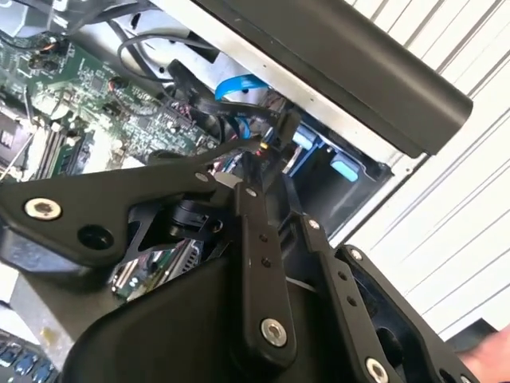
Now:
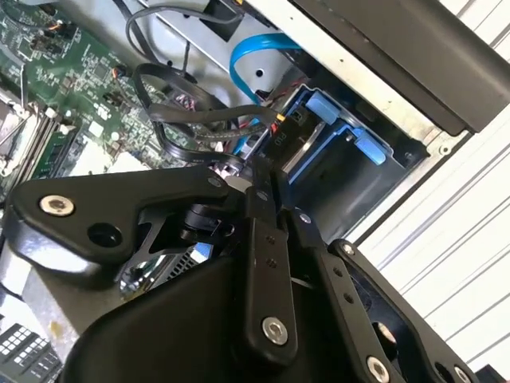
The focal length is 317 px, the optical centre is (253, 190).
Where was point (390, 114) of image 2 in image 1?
[357, 143]
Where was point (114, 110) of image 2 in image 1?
[114, 119]
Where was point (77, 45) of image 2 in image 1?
[72, 59]
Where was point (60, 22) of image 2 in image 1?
[53, 40]
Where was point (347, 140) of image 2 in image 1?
[327, 151]
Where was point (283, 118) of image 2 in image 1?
[266, 146]
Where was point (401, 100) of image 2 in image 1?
[366, 131]
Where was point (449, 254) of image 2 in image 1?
[437, 229]
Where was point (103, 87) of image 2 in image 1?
[102, 98]
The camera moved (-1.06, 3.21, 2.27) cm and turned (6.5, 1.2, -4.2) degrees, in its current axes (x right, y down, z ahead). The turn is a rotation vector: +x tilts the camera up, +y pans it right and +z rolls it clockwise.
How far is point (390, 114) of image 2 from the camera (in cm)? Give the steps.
Match in image 1: (357, 143)
Lens distortion: small
Without the rotation = (357, 143) rotated by (-6.5, -1.2, 4.2) degrees = (351, 187)
Shift in y = 187 - 114 = 73 px
Pixels from centre = 187 - 190 = -3 px
Depth = (focal length · move down - pixels from centre · move ahead) / shift = (317 · 3.21 - (-3) · 2.27) / 73 = (1017.57 - (-6.81)) / 73 = 1024.38 / 73 = 14.0 cm
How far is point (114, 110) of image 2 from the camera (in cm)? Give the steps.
Match in image 1: (114, 119)
Lens distortion: small
Without the rotation = (114, 119) rotated by (-6.5, -1.2, 4.2) degrees = (113, 145)
Shift in y = 145 - 110 = 35 px
Pixels from centre = 145 - 190 = -45 px
Depth = (focal length · move down - pixels from centre · move ahead) / shift = (317 · 3.21 - (-45) · 2.27) / 35 = (1017.57 - (-102.15)) / 35 = 1119.72 / 35 = 32.0 cm
